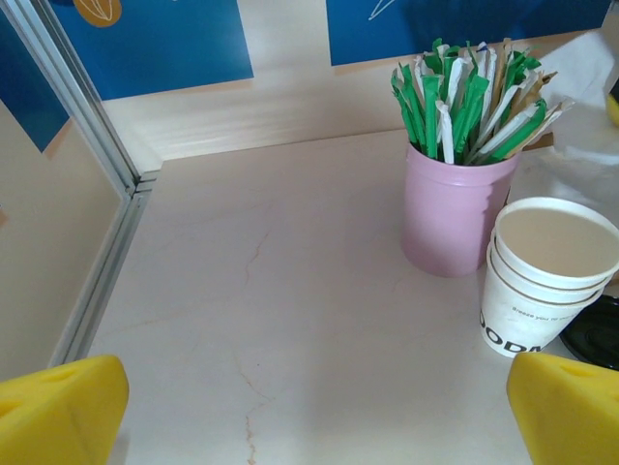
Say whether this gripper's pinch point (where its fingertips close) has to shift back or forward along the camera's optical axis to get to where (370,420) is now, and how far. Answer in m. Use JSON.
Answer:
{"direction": "forward", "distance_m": 0.253}

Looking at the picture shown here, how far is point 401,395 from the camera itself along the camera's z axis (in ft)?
1.178

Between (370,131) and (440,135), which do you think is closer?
(440,135)

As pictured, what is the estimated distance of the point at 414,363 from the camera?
1.241ft

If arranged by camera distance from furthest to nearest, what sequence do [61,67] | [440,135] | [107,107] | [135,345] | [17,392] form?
1. [107,107]
2. [61,67]
3. [135,345]
4. [440,135]
5. [17,392]

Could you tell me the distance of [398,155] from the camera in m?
0.621

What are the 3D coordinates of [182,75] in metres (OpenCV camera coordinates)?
(-0.201, -0.246, 0.593)

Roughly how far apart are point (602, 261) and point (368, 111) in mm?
461

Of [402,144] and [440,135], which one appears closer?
[440,135]

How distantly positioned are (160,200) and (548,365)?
0.620 metres

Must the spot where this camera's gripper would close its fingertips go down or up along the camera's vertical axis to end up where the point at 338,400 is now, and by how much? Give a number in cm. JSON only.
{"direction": "down", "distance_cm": 12.6}

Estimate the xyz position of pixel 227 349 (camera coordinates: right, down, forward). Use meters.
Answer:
(-0.090, 0.128, 0.417)

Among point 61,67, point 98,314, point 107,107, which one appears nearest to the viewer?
point 98,314

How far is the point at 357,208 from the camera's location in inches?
21.48

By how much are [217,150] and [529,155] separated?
0.507m

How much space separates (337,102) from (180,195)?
0.995 ft

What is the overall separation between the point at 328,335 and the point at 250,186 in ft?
0.976

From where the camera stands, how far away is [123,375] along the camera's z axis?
0.314 ft

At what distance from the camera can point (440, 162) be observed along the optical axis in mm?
348

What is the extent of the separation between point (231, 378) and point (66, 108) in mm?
480

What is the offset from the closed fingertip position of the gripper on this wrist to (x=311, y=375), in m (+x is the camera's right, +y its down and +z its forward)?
(0.000, 0.110, 0.290)

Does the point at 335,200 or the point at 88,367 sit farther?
the point at 335,200

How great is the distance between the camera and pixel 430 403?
13.79 inches

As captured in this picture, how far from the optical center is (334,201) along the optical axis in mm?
562

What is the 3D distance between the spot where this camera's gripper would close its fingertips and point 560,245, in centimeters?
27.6

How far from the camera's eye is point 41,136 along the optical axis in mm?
515

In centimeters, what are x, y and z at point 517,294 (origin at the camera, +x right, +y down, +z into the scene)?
(16.1, 4.9, 29.3)
